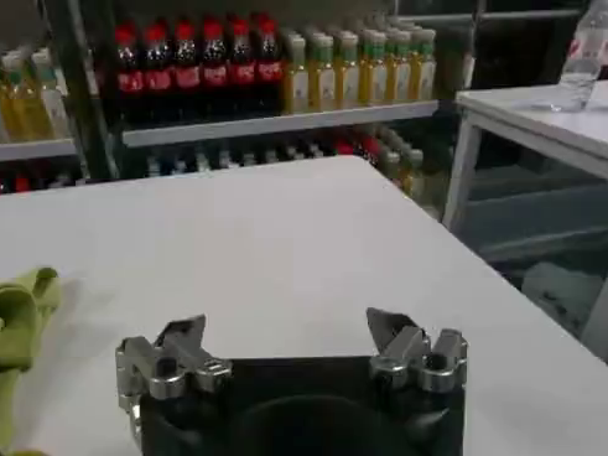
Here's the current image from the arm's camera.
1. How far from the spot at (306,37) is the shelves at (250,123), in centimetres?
27.3 centimetres.
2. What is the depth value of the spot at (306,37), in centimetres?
110.3 centimetres.
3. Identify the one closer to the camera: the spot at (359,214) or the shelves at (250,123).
The spot at (359,214).
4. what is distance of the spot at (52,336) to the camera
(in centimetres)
32.1 centimetres.
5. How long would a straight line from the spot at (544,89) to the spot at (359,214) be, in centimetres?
86.7 centimetres.
